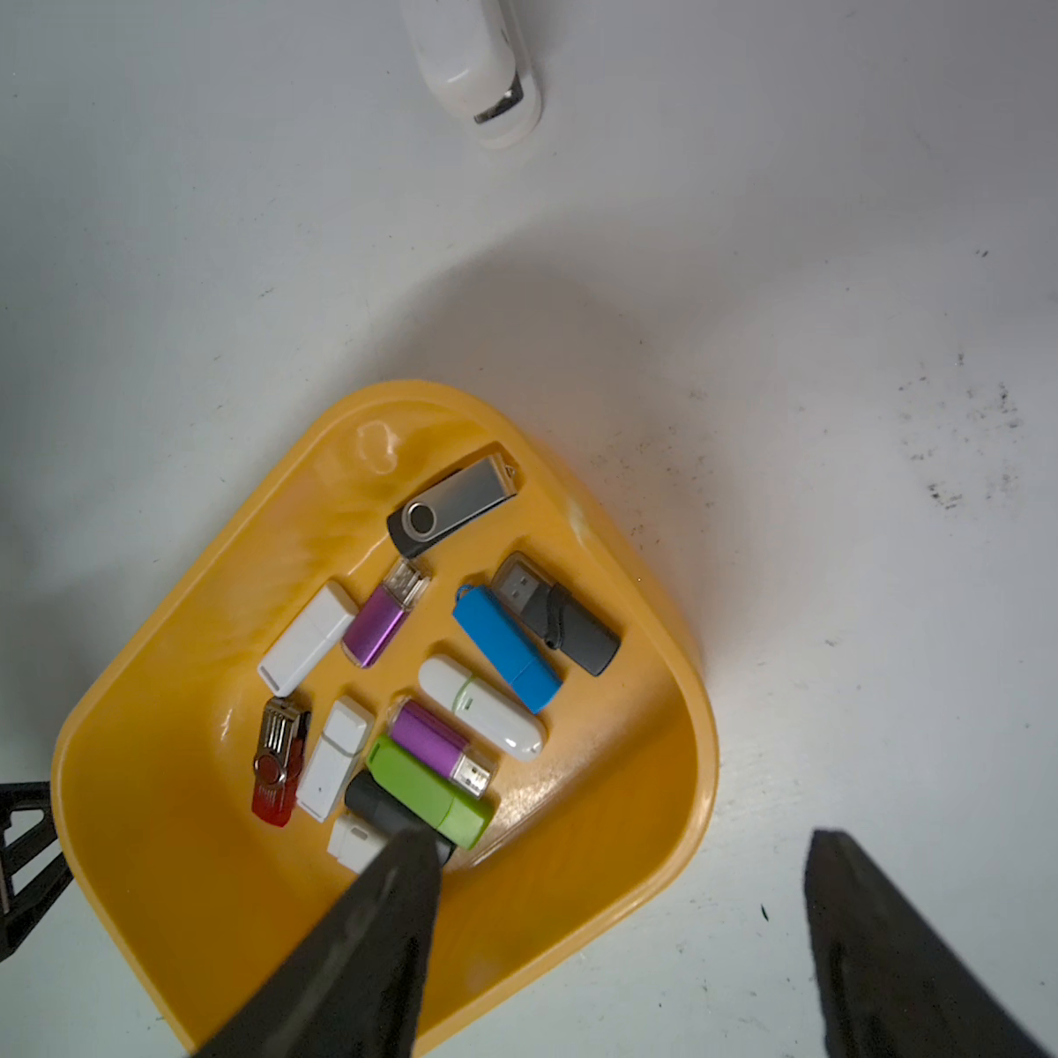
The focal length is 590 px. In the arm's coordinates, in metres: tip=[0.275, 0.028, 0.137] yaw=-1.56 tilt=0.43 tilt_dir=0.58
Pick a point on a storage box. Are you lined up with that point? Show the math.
Storage box: at (152, 778)
Spot straight below the gripper: (692, 634)
Gap right in the image ≈ -0.229 m
Gap up in the image ≈ -0.068 m
Image right, in the arm's axes = (cos(yaw), sin(yaw)) = (cos(-1.56), sin(-1.56)) = (0.011, -1.000)
Image up, in the arm's axes = (-sin(yaw), cos(yaw)) = (1.000, 0.011)
Move = gap right × image right + gap up × image up = -0.229 × (0.011, -1.000) + (-0.068) × (1.000, 0.011) = (-0.071, 0.228) m
New position = tip + move = (0.275, 0.028) + (-0.071, 0.228) = (0.204, 0.256) m
Distance to move = √((-0.071)² + 0.228²) = 0.239 m
Lined up (within 0.02 m)? 0.239 ≥ 0.02, so no
